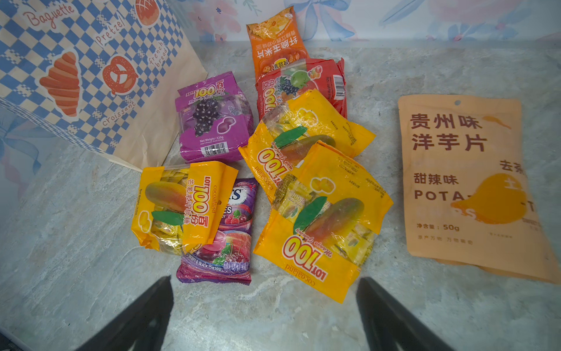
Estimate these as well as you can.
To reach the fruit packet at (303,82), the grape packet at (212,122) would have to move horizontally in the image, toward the right.
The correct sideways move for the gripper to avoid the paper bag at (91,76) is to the right.
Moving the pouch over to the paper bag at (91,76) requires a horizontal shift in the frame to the left.
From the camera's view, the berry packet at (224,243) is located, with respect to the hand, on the left.
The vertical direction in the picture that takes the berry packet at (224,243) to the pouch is up.
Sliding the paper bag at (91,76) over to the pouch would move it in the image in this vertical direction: down.
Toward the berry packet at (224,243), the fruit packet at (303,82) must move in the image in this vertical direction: down.
